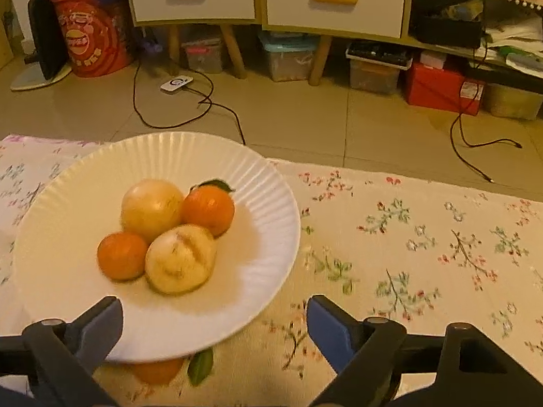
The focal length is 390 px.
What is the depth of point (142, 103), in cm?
107.8
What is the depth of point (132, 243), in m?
0.264
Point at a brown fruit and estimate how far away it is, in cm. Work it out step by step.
Location: (121, 253)
Edges: (122, 231), (122, 281)
Size in the image = 281 - 231 = 50 px
Physical size ≈ 3.5 cm
Depth = focal length × physical size / size in the image = 390 × 3.5 / 50 = 27.3 cm
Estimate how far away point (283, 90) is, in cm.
105.3
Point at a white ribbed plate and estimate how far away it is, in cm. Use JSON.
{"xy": [58, 276], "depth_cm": 25.8}
